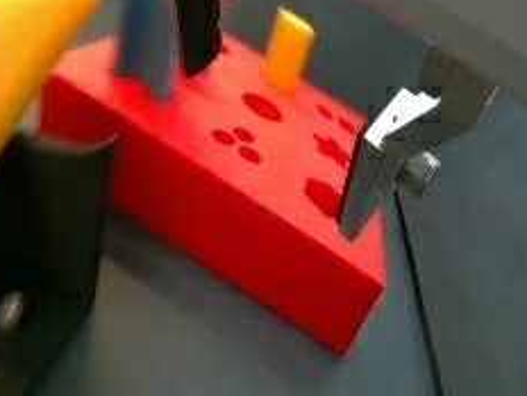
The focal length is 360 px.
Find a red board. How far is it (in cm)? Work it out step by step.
Position in the image: (246, 176)
Endpoints: (73, 53), (383, 256)
Apparent size = sqrt((383 - 73)**2 + (256 - 53)**2) = 371 px
Physical size ~ 22.5 cm
Depth = focal length * physical size / apparent size = 360 * 22.5 / 371 = 21.8 cm
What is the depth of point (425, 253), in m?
0.325
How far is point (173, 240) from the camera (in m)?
0.230
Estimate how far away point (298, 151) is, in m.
0.274
